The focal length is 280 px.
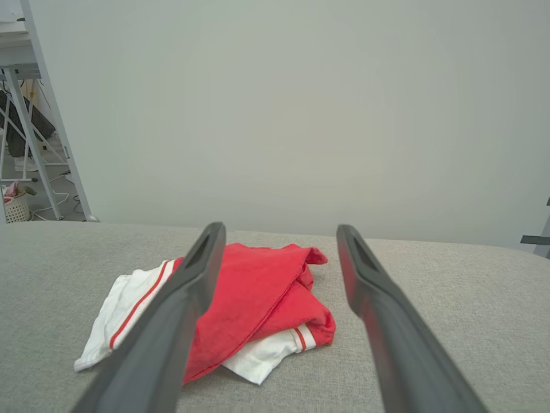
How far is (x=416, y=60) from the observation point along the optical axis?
20.24 inches

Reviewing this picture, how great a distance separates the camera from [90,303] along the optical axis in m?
0.323

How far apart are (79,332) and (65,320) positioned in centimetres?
3.1

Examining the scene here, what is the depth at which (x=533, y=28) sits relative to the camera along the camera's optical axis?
0.456 meters

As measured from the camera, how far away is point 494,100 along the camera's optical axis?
1.691ft

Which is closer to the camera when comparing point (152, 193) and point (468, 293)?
point (468, 293)

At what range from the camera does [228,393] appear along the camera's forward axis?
228 millimetres

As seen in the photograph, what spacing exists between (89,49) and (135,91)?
0.144m

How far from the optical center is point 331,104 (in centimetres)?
57.7

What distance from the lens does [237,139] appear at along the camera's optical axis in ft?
2.132

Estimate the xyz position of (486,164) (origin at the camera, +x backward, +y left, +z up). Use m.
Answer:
(-0.566, -0.427, 0.084)

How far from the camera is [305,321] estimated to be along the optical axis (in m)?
0.258

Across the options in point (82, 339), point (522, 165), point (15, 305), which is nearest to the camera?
point (82, 339)

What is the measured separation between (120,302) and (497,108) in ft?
2.241

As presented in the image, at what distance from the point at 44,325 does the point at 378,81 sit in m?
0.635

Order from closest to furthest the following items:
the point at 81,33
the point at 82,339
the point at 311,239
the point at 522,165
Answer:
1. the point at 82,339
2. the point at 311,239
3. the point at 522,165
4. the point at 81,33

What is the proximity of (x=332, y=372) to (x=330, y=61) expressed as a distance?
525 mm

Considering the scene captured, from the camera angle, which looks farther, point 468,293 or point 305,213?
point 305,213

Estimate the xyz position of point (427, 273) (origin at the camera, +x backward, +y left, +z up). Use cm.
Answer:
(-37.8, -20.4, -9.0)

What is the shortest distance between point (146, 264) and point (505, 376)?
1.373ft

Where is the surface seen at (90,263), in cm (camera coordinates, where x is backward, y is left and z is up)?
(-39.8, 26.8, -8.2)

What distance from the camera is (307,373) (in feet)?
0.802

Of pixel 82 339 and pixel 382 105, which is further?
pixel 382 105
